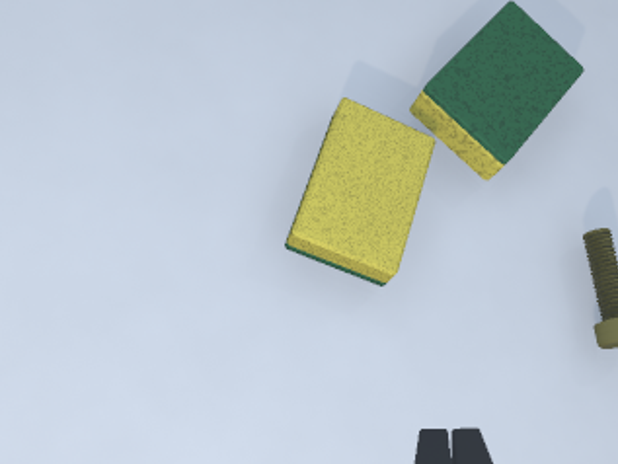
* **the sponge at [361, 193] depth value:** 0.43 metres
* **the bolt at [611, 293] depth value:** 0.45 metres
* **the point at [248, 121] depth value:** 0.46 metres
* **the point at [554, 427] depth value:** 0.43 metres
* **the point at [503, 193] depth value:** 0.49 metres
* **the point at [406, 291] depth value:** 0.45 metres
